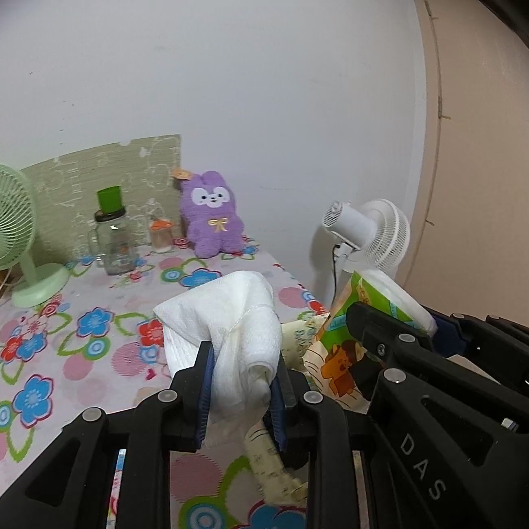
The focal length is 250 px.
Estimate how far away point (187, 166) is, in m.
0.58
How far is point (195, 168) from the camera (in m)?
0.59
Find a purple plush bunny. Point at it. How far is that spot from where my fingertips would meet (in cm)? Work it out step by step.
Where the fingertips would meet: pixel (236, 349), depth: about 13.1 cm
Purple plush bunny: pixel (212, 216), depth: about 54.9 cm
Ahead = object depth - fingertip depth = 54.9 - 13.1 = 41.8 cm
Right of the fingertips: about -5.5 cm
Down from the fingertips: about -18.8 cm
Straight-line distance = sqrt(ahead^2 + right^2 + down^2) = sqrt(41.8^2 + (-5.5)^2 + (-18.8)^2) = 46.2 cm
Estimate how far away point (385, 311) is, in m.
0.10
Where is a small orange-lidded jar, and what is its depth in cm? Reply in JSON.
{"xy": [161, 234], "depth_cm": 56.7}
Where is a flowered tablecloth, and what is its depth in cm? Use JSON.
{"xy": [72, 326], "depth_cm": 37.3}
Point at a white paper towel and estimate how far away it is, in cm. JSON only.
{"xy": [234, 322], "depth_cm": 10.8}
